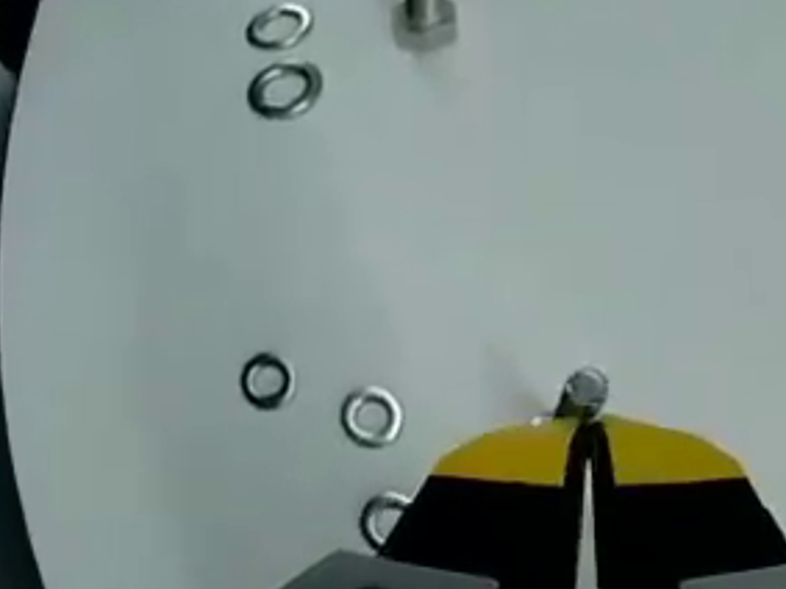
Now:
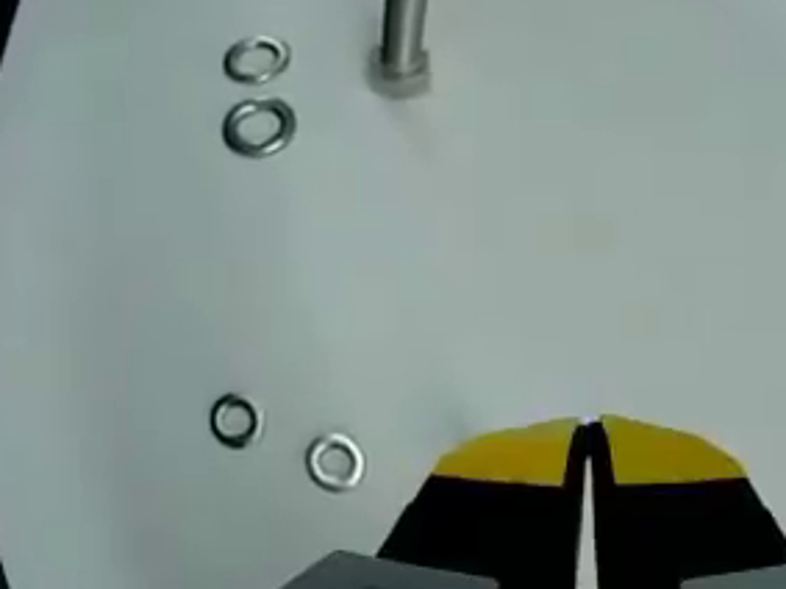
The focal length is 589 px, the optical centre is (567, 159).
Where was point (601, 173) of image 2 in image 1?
[636, 109]
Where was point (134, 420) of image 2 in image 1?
[164, 389]
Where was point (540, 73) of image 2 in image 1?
[567, 17]
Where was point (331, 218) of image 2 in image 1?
[361, 170]
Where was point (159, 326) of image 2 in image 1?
[189, 292]
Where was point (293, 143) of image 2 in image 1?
[319, 102]
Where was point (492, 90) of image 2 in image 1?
[520, 36]
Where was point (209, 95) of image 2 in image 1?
[234, 64]
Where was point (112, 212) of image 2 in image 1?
[140, 186]
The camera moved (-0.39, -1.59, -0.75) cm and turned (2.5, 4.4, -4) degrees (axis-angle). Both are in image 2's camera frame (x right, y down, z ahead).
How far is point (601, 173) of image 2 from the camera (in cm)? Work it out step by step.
Same point in image 1: (636, 109)
Lens distortion: small
Corrected for the turn = (636, 109) rotated by (-2.5, -4.4, 4) degrees = (593, 138)
Disparity in y = 138 - 173 = -35 px
Pixels from centre = 138 - 159 = -21 px
Depth = (focal length · move down - pixels from centre · move ahead) / disparity = (589 · (-1.59) - (-21) · (-0.75)) / (-35) = (-936.51 - 15.75) / (-35) = -952.26 / (-35) = 27.2 cm
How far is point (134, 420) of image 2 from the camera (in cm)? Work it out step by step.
Same point in image 1: (164, 389)
Lens distortion: too large to triangulate
Depth ≈ 14.6 cm
